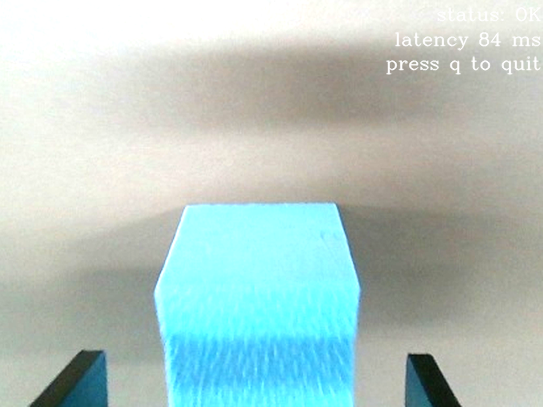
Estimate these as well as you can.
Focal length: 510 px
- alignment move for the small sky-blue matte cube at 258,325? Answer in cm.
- Translate 0.2 cm to the right and 2.1 cm up.
